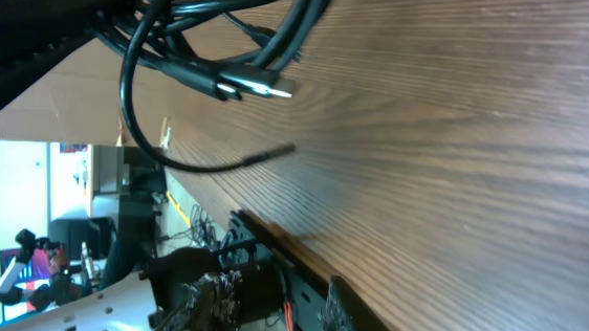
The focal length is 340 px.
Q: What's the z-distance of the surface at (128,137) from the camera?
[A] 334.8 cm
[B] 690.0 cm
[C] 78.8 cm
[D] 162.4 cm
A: [C] 78.8 cm
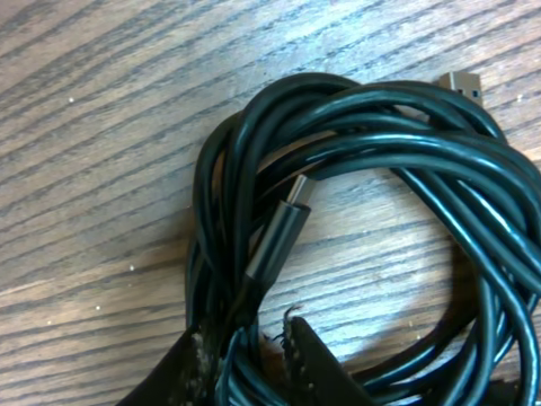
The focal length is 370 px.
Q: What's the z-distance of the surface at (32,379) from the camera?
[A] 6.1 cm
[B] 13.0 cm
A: [B] 13.0 cm
